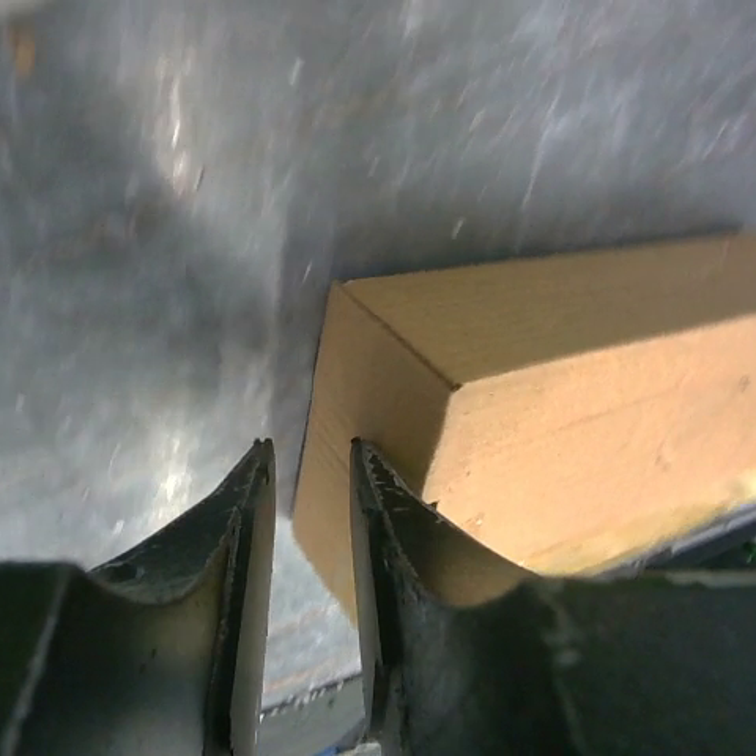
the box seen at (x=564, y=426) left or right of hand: Right
